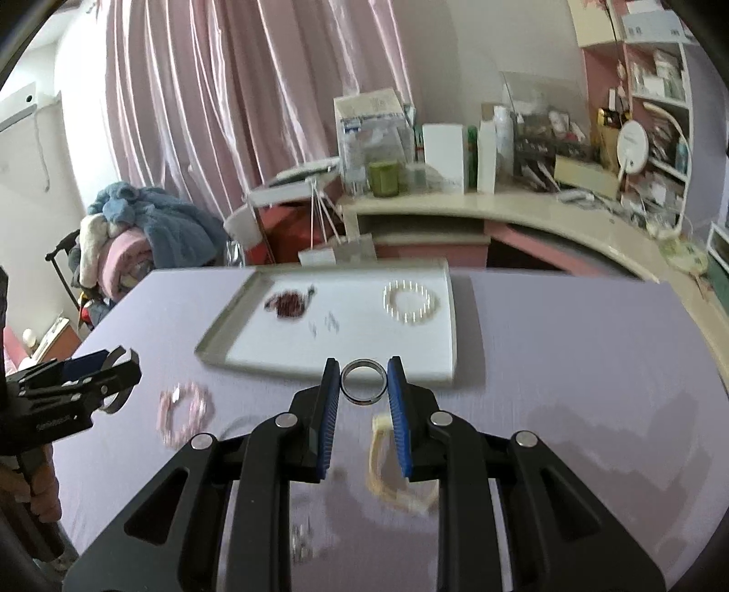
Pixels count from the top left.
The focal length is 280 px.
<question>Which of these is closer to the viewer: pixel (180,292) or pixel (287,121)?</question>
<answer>Pixel (180,292)</answer>
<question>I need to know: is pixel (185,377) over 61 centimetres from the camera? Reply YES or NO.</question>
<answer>NO</answer>
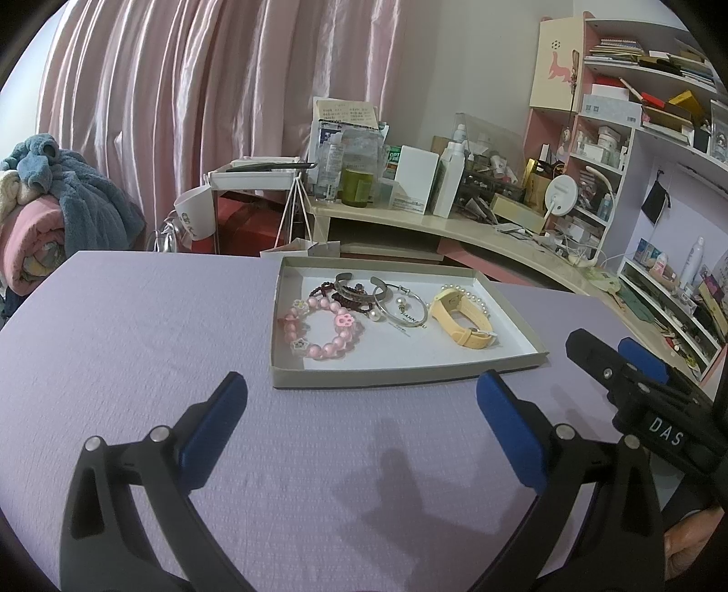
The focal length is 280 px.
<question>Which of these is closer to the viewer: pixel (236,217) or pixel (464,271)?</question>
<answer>Pixel (464,271)</answer>
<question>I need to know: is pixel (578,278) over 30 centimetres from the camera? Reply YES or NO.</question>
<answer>YES</answer>
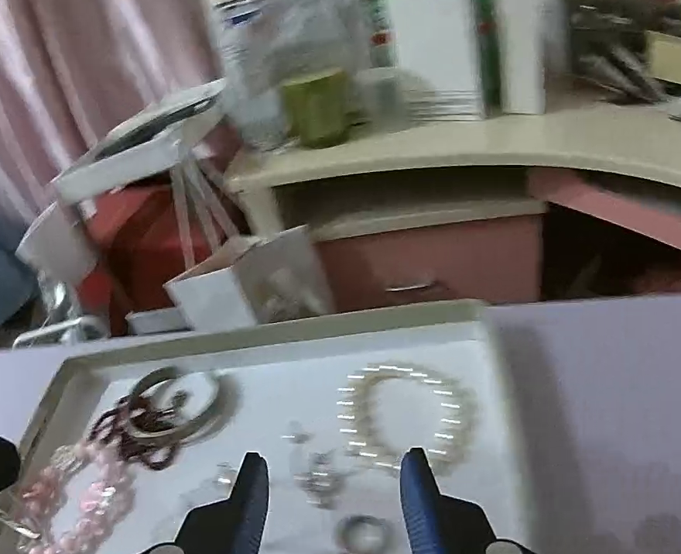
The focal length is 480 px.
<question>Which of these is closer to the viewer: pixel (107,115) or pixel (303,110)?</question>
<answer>Pixel (303,110)</answer>
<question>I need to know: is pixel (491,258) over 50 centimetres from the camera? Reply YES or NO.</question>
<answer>YES</answer>
